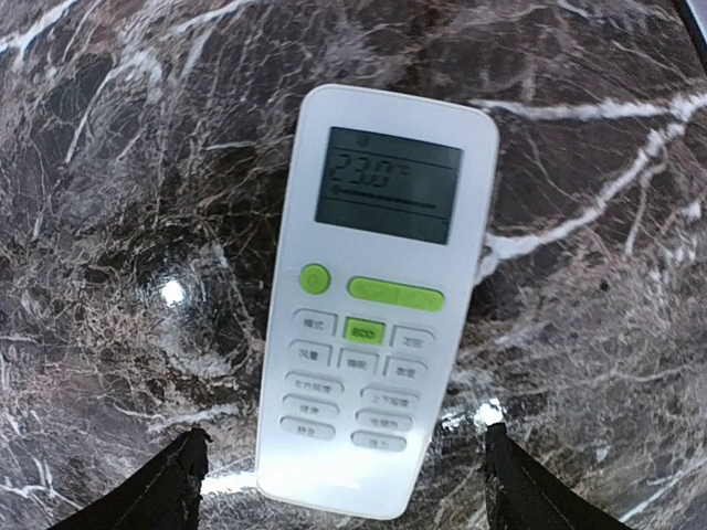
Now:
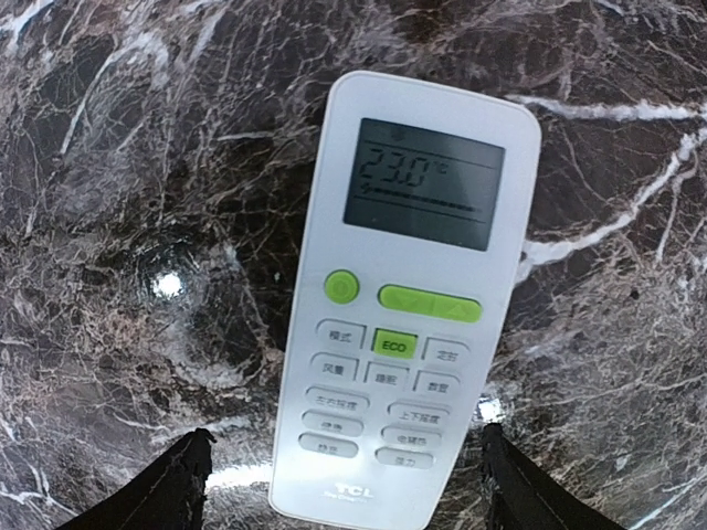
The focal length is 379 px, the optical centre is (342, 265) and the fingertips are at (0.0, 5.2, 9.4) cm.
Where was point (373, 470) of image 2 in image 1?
[350, 452]
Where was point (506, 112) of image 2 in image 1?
[464, 116]
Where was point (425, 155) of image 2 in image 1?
[389, 158]
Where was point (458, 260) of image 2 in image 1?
[421, 253]
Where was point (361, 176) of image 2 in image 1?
[331, 179]
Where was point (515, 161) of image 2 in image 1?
[472, 161]
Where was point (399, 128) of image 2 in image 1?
[364, 135]
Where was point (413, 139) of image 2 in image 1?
[378, 144]
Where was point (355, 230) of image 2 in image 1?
[325, 227]
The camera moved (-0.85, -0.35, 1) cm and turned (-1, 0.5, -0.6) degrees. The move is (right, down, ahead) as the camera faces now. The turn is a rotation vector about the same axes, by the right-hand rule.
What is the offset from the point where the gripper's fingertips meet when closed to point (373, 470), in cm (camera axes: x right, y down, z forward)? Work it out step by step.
Match in image 1: (350, 452)
Lens distortion: too large to triangulate
Depth by eye ≈ 10.2 cm
Right of the camera ≈ 0.9 cm
Down from the camera ≈ 6.1 cm
Offset = (right, down, depth) - fingertips = (0.9, 6.1, 10.2) - (0.0, 5.2, 9.4) = (0.9, 0.9, 0.8) cm
Between the fingers? maybe
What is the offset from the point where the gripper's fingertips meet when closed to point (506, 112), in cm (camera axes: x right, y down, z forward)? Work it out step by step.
Match in image 1: (464, 116)
Lens distortion: too large to triangulate
Depth by eye ≈ 8.3 cm
Right of the camera ≈ 4.1 cm
Down from the camera ≈ -3.8 cm
Offset = (right, down, depth) - fingertips = (4.1, -3.8, 8.3) - (0.0, 5.2, 9.4) = (4.1, -9.0, -1.1) cm
Between the fingers? no
